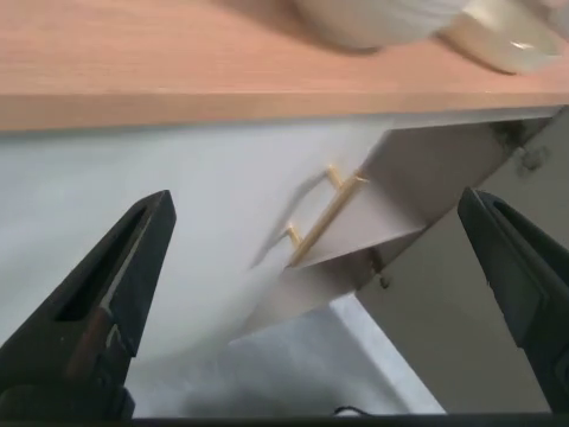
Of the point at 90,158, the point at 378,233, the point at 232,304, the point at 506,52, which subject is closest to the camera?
the point at 90,158

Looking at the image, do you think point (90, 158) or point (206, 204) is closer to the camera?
point (90, 158)

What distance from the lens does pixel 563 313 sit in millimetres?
78

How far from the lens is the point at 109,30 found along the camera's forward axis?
0.532 ft

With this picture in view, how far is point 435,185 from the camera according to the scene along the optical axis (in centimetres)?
72.8

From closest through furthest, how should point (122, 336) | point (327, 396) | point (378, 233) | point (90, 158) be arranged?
point (122, 336) → point (90, 158) → point (378, 233) → point (327, 396)

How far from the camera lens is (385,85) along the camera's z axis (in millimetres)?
232

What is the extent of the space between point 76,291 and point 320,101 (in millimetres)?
155

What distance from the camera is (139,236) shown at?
9.9 centimetres

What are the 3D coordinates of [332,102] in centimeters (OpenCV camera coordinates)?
(2.6, -5.9, 20.7)

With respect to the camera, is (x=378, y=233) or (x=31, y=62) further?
(x=378, y=233)

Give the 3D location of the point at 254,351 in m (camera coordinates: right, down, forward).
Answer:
(-0.067, 0.315, 0.878)

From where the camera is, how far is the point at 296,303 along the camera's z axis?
872 mm

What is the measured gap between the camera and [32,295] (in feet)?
0.821

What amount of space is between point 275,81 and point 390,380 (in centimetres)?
100.5

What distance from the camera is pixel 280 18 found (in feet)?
0.766

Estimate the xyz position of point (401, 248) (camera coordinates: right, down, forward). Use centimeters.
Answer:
(25.2, 7.5, 82.1)

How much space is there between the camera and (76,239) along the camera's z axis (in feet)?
0.717

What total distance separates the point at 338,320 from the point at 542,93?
2.552ft

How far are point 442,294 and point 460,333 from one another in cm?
8.6

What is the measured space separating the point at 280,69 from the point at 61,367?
0.167 m

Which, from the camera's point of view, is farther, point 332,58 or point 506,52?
point 506,52

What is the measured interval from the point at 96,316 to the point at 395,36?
0.711ft
